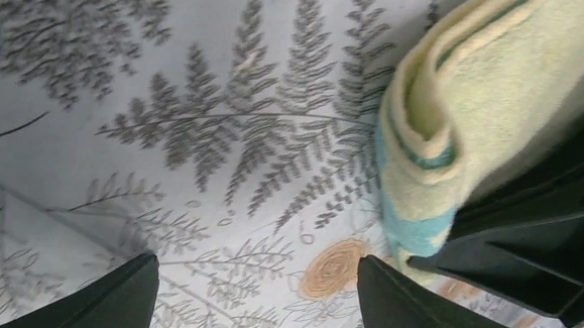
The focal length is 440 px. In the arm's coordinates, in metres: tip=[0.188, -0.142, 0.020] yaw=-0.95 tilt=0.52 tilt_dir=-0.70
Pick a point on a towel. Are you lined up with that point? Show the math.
Towel: at (512, 65)
Spot straight below the gripper: (233, 228)
Error right in the picture ≈ 0.108 m
Error up in the picture ≈ 0.047 m
Picture right, in the arm's axes = (cos(yaw), sin(yaw)) = (cos(-0.95), sin(-0.95)) = (0.582, -0.813)
Picture up, in the arm's axes = (-sin(yaw), cos(yaw)) = (0.813, 0.582)
Move = error right × picture right + error up × picture up = 0.108 × (0.582, -0.813) + 0.047 × (0.813, 0.582) = (0.101, -0.060) m
Target = tip + move = (0.188, -0.142) + (0.101, -0.060) = (0.289, -0.202) m
Length of the move = √(0.101² + (-0.060)²) = 0.117 m
Lined up (within 0.02 m)? 0.117 ≥ 0.02, so no
